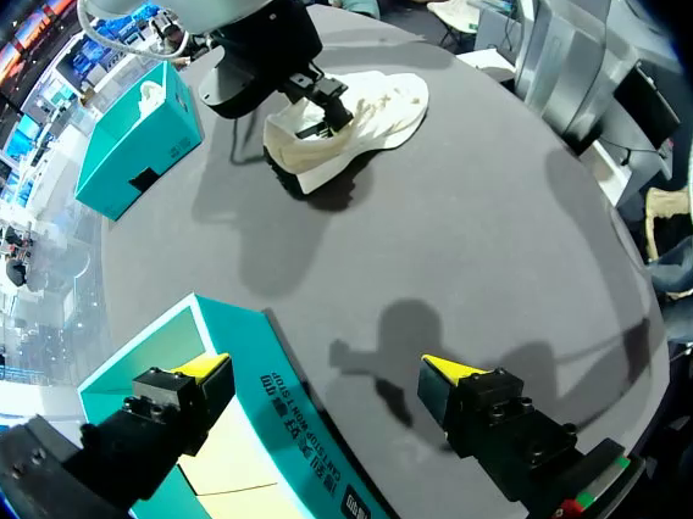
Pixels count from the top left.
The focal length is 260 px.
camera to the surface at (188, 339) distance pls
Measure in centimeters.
Approx. 23.0 cm
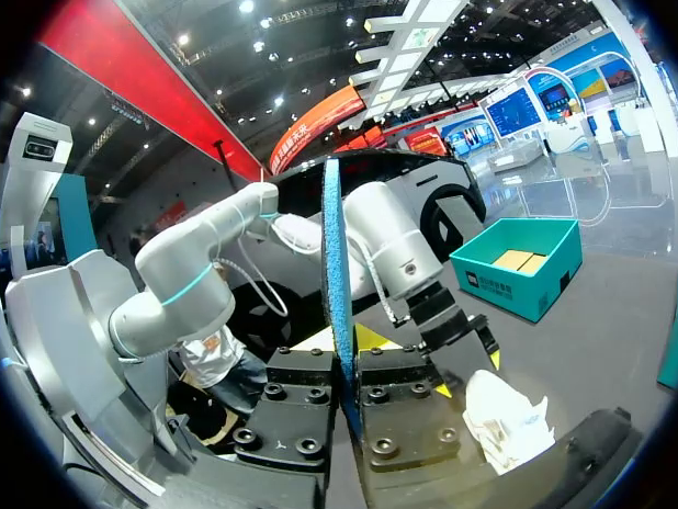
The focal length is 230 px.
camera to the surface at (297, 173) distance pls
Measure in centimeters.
Approx. 259.7 cm
